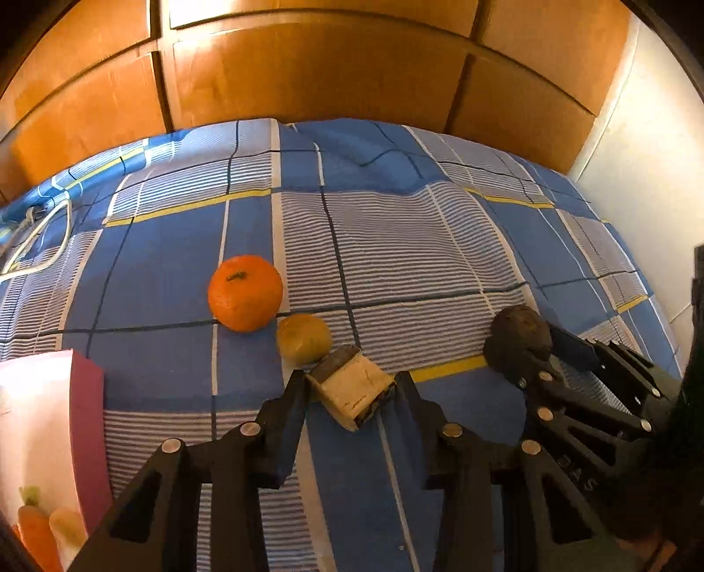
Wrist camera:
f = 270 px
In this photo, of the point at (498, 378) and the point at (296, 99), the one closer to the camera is the point at (498, 378).
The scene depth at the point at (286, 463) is 73mm.
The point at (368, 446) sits 114mm from the camera.
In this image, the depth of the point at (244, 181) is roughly 197mm.
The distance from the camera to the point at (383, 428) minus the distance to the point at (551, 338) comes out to -21mm.
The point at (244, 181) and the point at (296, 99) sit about 161mm from each other.
